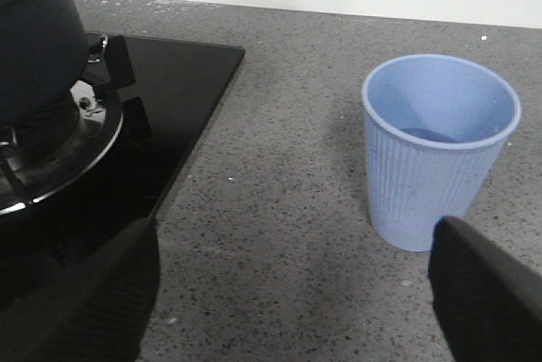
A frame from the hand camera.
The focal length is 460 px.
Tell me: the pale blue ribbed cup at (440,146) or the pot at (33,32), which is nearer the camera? the pale blue ribbed cup
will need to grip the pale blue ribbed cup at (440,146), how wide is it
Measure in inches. 3.0in
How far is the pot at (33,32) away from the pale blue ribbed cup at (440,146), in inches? 9.6in
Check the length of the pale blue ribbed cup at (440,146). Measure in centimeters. 11.9cm
